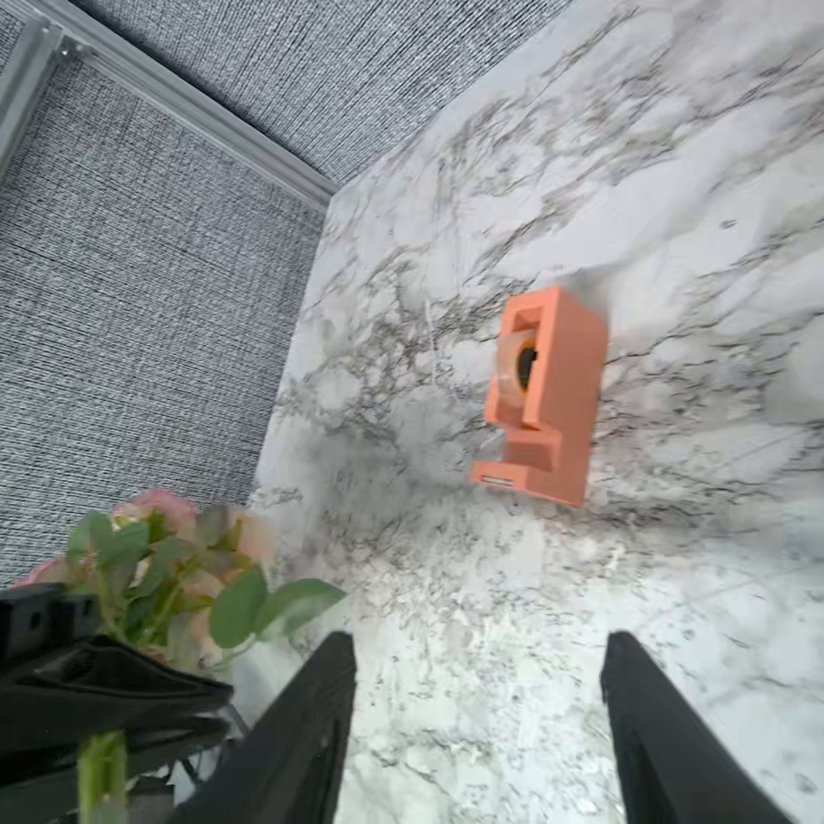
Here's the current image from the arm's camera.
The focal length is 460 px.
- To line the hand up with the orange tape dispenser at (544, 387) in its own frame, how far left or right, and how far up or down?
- Shift 34 millimeters to the right and 22 millimeters down.
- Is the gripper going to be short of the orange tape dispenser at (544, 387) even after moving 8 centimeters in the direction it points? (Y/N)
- Y.
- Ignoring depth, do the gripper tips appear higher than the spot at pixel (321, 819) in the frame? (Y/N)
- Y.
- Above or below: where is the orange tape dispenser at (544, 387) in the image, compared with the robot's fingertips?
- The orange tape dispenser at (544, 387) appears above the robot's fingertips in the image.
